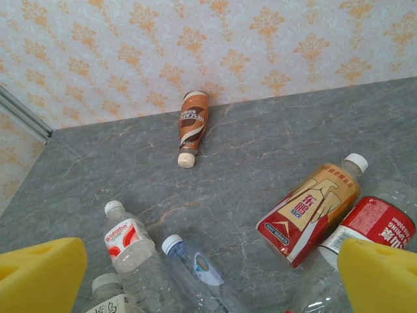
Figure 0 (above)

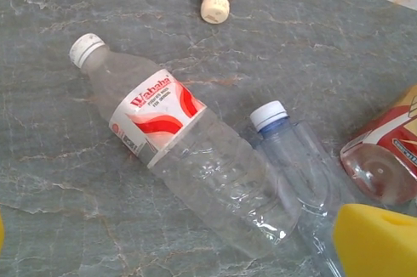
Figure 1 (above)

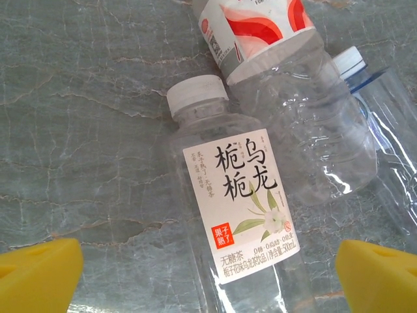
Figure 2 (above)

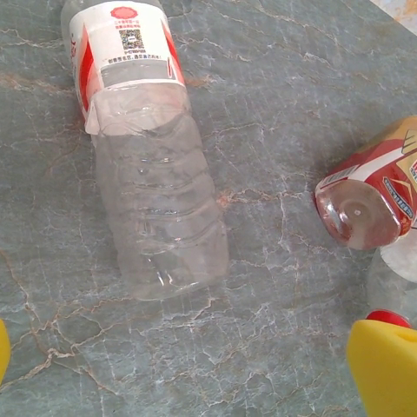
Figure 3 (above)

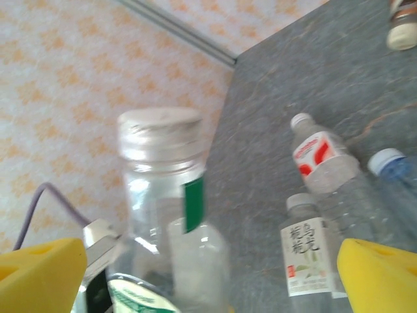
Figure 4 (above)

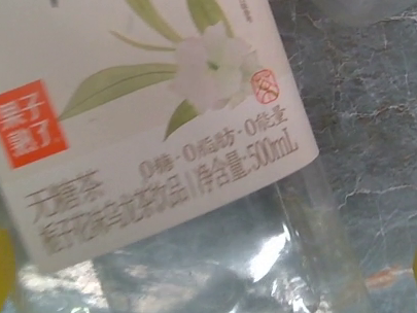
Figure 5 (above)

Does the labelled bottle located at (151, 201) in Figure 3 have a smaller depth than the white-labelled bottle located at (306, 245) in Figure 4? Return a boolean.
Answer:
True
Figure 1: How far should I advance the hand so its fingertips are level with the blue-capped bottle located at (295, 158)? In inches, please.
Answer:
About 7.9 inches.
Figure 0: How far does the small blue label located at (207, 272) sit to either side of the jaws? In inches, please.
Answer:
Left: 0.2 inches.
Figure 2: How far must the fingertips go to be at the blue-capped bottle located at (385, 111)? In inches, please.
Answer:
About 9.7 inches.
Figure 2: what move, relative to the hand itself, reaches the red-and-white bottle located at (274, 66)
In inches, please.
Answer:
Right: 1.6 inches / up: 2.1 inches / forward: 4.1 inches.
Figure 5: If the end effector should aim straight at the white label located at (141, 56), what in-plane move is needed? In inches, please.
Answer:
Left: 0.5 inches / up: 1.9 inches.
